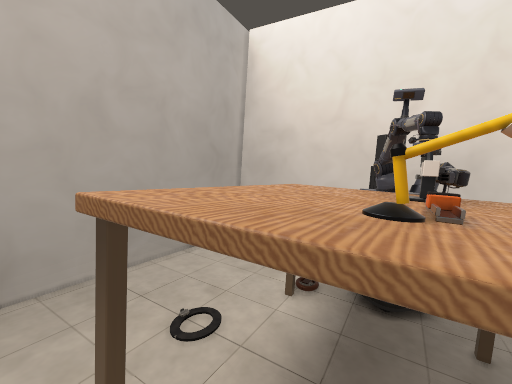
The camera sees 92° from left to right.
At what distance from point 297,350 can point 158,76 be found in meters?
2.253

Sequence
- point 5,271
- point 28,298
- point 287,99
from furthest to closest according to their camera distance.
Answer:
point 287,99
point 28,298
point 5,271

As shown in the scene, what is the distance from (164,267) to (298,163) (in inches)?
70.29

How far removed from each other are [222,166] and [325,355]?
2.230 m

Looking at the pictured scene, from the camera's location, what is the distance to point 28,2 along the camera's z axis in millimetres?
1376

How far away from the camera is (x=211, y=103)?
2.715m

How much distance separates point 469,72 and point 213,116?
93.70 inches

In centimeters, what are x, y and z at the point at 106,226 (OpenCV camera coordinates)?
(-35.9, 8.3, 59.1)

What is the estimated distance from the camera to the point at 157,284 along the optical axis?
1807 mm

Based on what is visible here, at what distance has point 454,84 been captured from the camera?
212.3cm

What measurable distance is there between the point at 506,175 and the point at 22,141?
3.407 m

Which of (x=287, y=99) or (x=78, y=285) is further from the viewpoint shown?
(x=287, y=99)

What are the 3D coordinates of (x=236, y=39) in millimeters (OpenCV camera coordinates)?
(-236, -1842, 2975)

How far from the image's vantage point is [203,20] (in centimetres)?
249.4

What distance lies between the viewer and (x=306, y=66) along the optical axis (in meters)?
2.778

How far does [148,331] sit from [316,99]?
259.1 centimetres

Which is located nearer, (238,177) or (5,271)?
(5,271)

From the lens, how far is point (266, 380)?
1041 millimetres

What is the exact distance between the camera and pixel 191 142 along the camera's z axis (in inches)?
99.27

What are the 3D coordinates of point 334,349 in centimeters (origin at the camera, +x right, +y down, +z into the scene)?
(39.9, 80.1, 125.2)

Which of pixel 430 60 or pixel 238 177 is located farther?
pixel 238 177

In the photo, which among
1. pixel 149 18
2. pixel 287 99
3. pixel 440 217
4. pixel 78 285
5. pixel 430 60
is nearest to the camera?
pixel 440 217

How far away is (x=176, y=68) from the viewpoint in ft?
7.453
